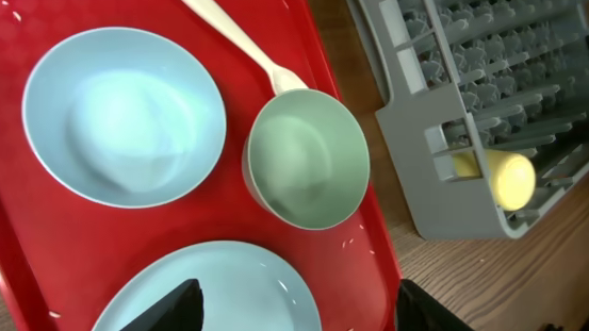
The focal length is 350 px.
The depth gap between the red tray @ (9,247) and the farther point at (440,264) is 0.19 m.
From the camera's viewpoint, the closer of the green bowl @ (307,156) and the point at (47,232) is the point at (47,232).
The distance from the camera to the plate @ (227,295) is 0.28 m.
